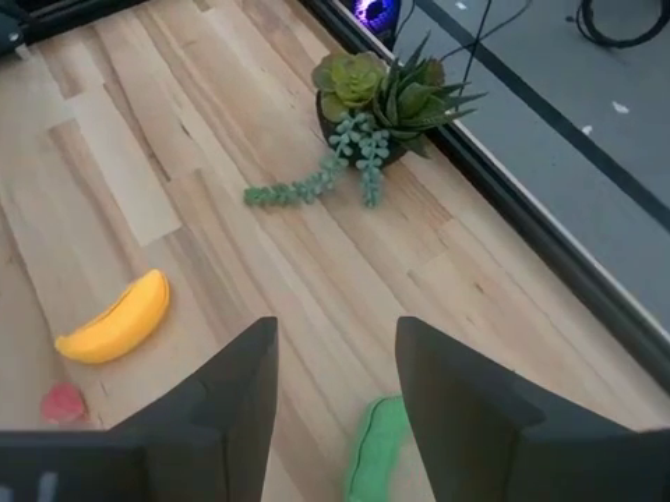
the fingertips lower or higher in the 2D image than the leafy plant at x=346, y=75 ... Lower
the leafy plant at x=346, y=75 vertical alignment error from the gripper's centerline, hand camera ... Up by 6.2 centimetres
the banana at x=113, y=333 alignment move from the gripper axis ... Left by 15.0 centimetres and down by 11.8 centimetres
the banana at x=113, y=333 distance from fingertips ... 27.4 centimetres
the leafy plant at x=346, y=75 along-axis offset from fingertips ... 31.6 centimetres
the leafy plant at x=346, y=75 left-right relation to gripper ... Right
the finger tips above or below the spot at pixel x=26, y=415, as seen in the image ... Above
